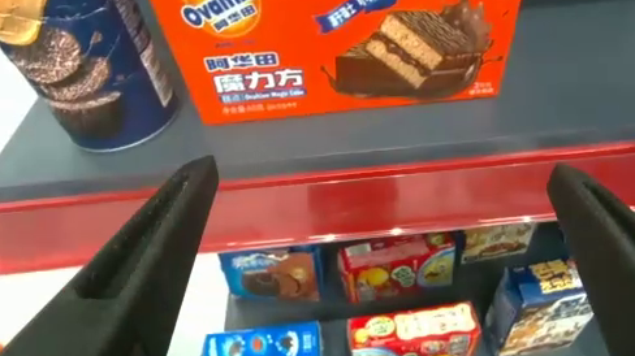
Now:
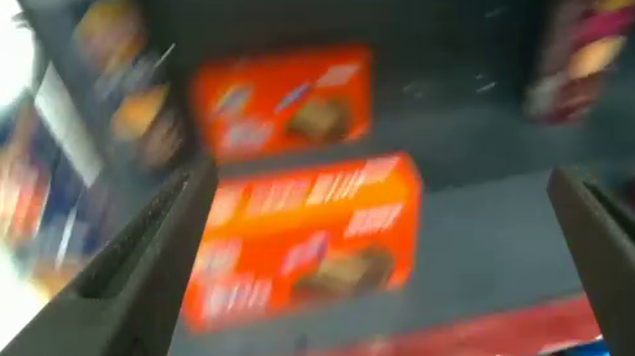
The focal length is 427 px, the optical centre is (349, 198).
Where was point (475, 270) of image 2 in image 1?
[594, 88]
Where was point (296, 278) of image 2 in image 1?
[347, 50]
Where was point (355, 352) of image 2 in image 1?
[420, 164]
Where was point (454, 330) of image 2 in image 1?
[562, 150]
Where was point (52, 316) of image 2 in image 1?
on the gripper
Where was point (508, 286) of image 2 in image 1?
out of view
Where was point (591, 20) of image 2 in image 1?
out of view
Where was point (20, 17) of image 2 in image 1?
out of view
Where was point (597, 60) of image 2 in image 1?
out of view
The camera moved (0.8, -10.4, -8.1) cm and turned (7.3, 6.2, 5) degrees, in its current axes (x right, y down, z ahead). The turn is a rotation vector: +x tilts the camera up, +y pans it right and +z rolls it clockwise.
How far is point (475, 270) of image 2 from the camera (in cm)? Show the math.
Match in image 1: (594, 88)
Lens distortion: small
Without the rotation = (594, 88) rotated by (-7.3, -6.2, -5) degrees = (523, 131)
Shift in y = 131 - 270 = -139 px
Pixels from centre = 131 - 198 = -67 px
Depth = (focal length * move down - pixels from centre * move ahead) / shift = (427 * (-10.4) - (-67) * (-8.1)) / (-139) = (-4440.8 - 542.7) / (-139) = -4983.5 / (-139) = 35.9 cm
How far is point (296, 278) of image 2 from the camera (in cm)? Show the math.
Match in image 1: (347, 50)
Lens distortion: small
Without the rotation = (347, 50) rotated by (-7.3, -6.2, -5) degrees = (291, 110)
Shift in y = 110 - 278 = -168 px
Pixels from centre = 110 - 198 = -88 px
Depth = (focal length * move down - pixels from centre * move ahead) / shift = (427 * (-10.4) - (-88) * (-8.1)) / (-168) = (-4440.8 - 712.8) / (-168) = -5153.6 / (-168) = 30.7 cm
